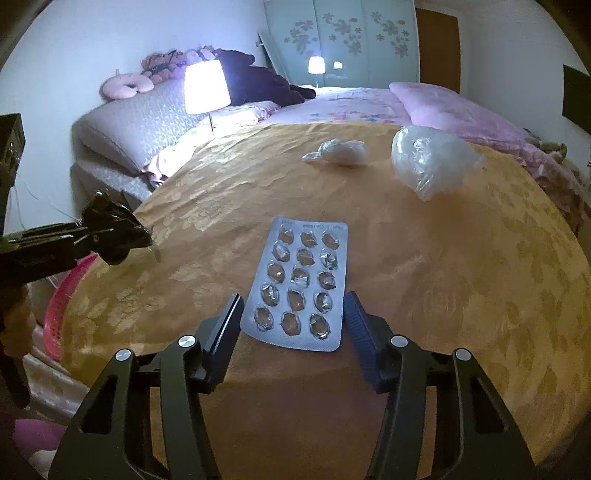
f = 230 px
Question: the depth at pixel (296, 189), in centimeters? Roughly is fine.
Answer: Maybe 22 centimeters.

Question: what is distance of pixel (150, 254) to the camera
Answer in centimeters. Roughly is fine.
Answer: Roughly 17 centimeters from the viewpoint.

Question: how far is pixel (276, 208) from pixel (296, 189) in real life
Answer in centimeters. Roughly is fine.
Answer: Around 3 centimeters.

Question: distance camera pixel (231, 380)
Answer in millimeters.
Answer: Depth: 100 millimeters.

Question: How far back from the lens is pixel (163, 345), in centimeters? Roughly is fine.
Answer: 12 centimeters from the camera.

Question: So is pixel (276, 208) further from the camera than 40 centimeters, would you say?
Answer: nope

